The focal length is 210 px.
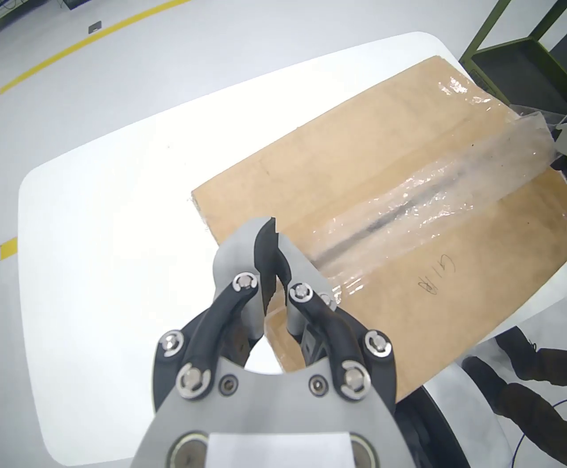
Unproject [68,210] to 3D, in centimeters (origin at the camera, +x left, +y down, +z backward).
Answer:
(41.4, -5.1, -39.7)

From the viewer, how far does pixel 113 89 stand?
126.4cm

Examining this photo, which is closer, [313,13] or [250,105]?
[250,105]

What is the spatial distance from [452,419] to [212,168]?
2.798ft

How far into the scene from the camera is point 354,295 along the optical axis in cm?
17.1

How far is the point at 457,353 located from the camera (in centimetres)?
15.3

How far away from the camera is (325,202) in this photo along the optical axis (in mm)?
191

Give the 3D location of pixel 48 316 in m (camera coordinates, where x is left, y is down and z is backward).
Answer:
(0.418, 0.147, -0.355)

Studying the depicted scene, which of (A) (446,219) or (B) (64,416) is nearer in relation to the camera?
(A) (446,219)

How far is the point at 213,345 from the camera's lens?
68 mm

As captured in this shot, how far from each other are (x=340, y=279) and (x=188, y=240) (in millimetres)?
282

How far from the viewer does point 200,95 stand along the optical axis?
119.5 cm

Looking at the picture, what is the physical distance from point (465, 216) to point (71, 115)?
1978mm

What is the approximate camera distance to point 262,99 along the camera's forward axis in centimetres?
41.4

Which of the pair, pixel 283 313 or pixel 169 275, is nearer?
pixel 283 313

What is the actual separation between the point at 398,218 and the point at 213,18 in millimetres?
1942

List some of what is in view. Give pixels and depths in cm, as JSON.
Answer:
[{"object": "box", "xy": [375, 176], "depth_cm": 19.2}]

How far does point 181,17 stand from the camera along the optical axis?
53.69 inches
